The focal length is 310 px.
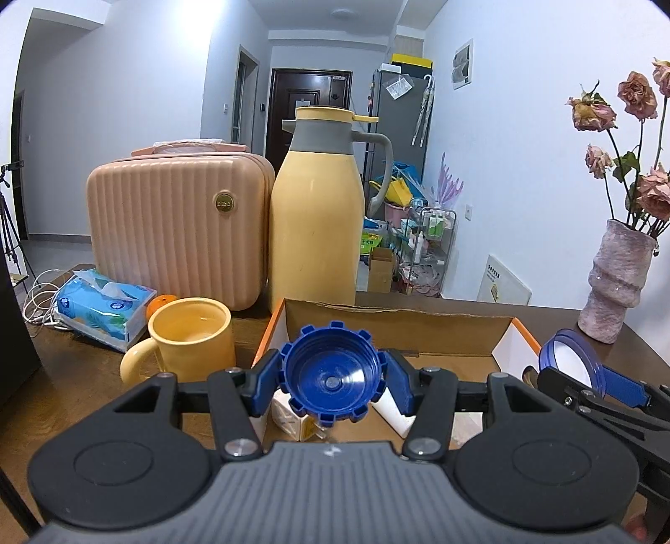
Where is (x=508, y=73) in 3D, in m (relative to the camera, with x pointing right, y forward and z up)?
(0.894, 1.156, 1.051)

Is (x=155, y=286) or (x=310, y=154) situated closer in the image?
(x=310, y=154)

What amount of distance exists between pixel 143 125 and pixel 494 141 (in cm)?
276.5

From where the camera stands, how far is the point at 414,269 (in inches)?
83.78

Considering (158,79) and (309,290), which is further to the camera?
(158,79)

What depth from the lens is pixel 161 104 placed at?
6.938 feet

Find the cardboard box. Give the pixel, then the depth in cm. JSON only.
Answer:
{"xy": [402, 322], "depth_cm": 40.2}

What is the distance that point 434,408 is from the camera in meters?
0.078

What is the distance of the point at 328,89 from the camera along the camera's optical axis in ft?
13.043

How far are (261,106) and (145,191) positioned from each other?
167.86 inches

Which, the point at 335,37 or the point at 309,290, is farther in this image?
the point at 335,37

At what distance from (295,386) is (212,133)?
2966mm

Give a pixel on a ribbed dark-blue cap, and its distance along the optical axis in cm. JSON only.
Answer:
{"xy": [332, 373], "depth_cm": 14.9}

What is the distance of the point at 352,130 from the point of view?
1.324 feet

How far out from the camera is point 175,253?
0.415 m

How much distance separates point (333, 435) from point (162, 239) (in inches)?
13.76

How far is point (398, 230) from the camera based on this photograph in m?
2.493

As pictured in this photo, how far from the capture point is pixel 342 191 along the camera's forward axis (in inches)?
15.93

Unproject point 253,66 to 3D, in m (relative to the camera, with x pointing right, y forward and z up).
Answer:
(-1.027, 3.267, 2.744)
